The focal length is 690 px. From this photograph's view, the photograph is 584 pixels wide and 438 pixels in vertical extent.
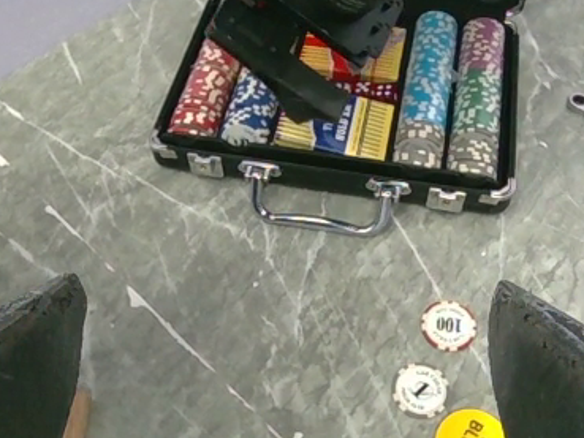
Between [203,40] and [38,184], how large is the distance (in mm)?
198

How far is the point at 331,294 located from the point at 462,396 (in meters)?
0.120

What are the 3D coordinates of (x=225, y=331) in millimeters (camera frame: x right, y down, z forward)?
(-48, 83, 508)

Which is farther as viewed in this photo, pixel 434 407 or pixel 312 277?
pixel 312 277

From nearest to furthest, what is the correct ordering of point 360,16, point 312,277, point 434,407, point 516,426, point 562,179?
point 516,426 < point 360,16 < point 434,407 < point 312,277 < point 562,179

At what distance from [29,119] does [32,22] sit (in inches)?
3.86

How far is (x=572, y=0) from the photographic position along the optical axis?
2.286ft

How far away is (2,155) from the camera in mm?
614

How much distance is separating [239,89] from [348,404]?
0.907 ft

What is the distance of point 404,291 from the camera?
51.8cm

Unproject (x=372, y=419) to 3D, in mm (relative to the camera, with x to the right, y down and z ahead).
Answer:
(56, 137, 466)

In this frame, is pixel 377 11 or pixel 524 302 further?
pixel 377 11

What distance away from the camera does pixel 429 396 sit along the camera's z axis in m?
0.470

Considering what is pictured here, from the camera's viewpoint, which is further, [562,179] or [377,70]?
[377,70]

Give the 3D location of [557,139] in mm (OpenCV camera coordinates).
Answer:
(235, -70, 594)

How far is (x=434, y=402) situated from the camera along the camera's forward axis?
468 millimetres

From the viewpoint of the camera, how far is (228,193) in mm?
578

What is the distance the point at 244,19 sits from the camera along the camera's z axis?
40.8 cm

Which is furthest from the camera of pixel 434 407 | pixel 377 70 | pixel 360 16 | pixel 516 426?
pixel 377 70

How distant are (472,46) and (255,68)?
0.259 meters

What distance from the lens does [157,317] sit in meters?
0.518

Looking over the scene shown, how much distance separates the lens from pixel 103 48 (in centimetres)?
68.5
